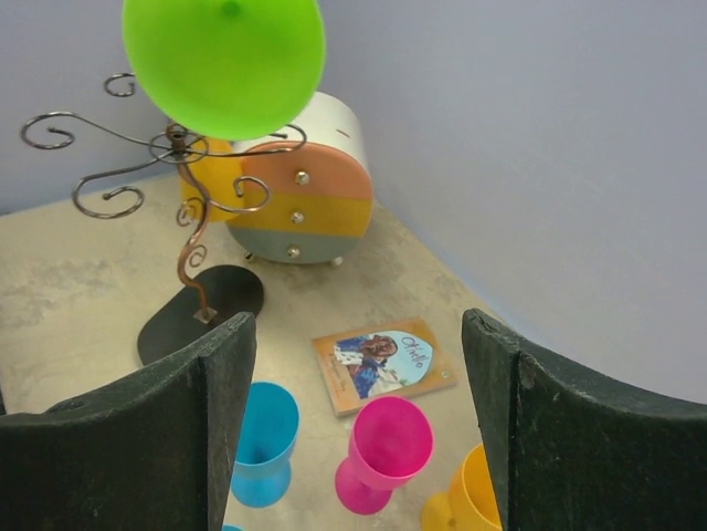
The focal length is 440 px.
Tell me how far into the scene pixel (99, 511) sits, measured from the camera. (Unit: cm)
6.5 cm.
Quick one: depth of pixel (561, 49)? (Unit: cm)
56.2 cm.
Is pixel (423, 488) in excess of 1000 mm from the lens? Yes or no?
No.
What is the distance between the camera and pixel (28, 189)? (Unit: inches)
30.6 in.
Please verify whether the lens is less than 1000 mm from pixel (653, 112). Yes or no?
Yes.
